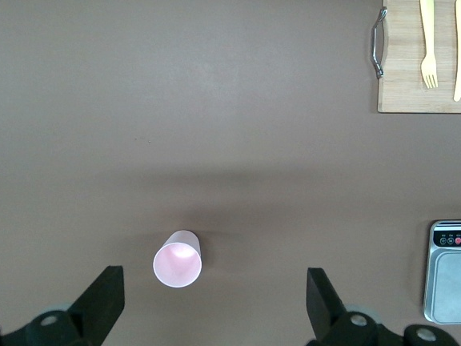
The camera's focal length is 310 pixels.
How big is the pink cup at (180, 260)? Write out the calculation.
True span ≈ 8.6 cm
Opposite edges: (162, 283), (197, 240)
Span in pixels = √((197 − 162)² + (283 − 240)²) = 55 px
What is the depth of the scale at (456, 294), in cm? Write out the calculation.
True span ≈ 19.6 cm
Opposite edges: (456, 221), (456, 323)
Span in pixels = 323 − 221 = 102 px
Distance = focal length × true span / span in pixels = 310 × 19.6 / 102 = 59.6 cm
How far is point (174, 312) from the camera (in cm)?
59.2
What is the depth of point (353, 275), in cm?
59.6
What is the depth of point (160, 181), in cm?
55.4
